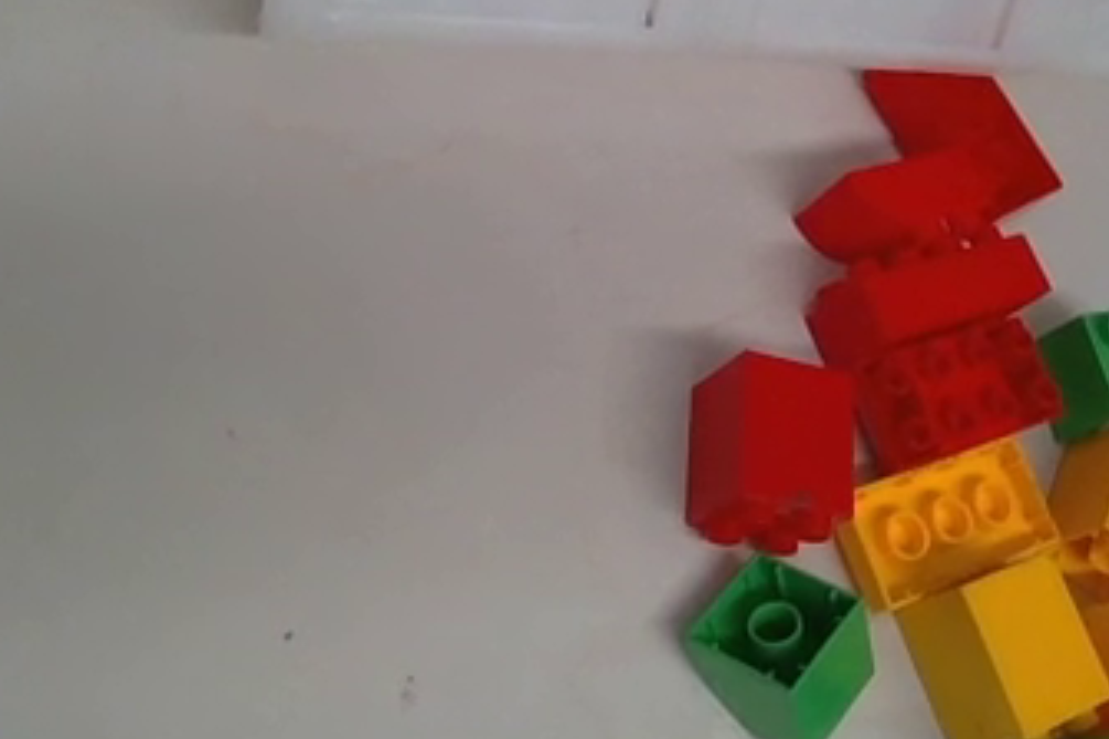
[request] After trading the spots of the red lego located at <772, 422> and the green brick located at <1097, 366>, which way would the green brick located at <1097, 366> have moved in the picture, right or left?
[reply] left
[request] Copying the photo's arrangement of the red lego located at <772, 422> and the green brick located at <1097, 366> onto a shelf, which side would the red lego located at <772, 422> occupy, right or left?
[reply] left
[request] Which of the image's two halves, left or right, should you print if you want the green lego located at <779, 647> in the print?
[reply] right
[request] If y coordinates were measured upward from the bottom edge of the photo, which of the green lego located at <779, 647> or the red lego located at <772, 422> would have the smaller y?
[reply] the green lego
